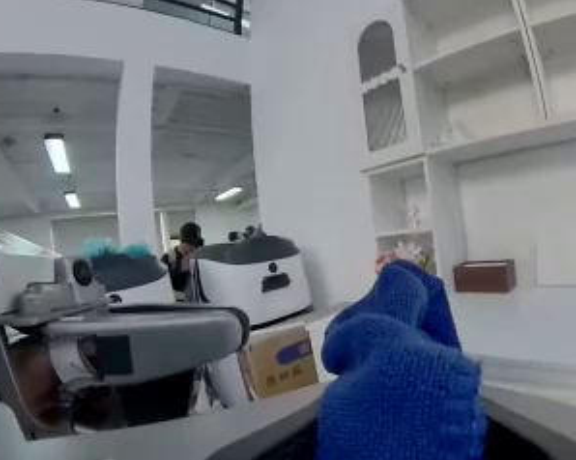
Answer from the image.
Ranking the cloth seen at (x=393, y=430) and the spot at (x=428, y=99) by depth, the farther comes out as the spot at (x=428, y=99).
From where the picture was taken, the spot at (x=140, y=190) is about 6.4 feet away.
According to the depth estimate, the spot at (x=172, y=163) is 15.5 feet from the camera.
